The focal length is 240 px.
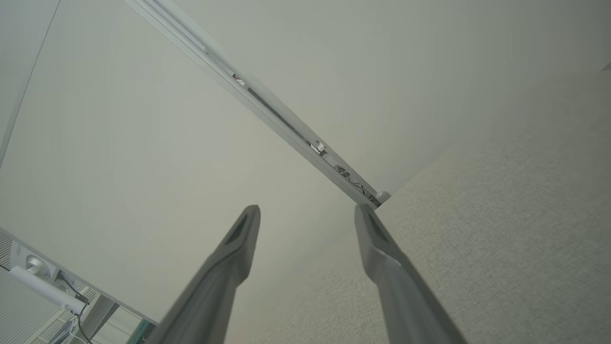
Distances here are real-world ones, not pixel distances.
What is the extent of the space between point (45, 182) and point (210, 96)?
62.6 centimetres

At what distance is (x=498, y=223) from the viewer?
228 mm

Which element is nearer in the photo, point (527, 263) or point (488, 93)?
point (527, 263)

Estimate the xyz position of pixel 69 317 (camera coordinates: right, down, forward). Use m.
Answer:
(-1.026, 0.551, 0.976)

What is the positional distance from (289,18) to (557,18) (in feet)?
2.103

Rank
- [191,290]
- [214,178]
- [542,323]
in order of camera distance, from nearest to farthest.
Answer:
[191,290] < [542,323] < [214,178]

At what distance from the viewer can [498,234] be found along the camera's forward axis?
220 mm

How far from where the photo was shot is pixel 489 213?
24.3 centimetres

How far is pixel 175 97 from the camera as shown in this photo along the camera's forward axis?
0.630m

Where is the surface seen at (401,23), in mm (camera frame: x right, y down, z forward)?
(228, -398, 546)

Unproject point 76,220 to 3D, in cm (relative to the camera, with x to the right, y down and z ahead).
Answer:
(-77.5, 9.9, 77.5)

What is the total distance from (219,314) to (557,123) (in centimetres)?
37.8

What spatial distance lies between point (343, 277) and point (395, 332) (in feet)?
1.038

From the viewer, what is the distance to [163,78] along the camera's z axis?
610 mm

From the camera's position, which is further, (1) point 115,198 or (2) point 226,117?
(1) point 115,198

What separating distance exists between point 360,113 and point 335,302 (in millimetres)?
488

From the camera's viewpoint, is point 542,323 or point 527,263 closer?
point 542,323

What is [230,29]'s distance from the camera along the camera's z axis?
0.572 meters

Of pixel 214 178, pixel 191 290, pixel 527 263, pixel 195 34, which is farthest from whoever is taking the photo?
pixel 214 178

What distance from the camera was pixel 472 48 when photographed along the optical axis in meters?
0.555

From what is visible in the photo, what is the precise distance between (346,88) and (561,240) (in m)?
0.542

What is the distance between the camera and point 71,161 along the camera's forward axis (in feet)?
2.280

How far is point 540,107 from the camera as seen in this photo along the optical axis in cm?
29.2
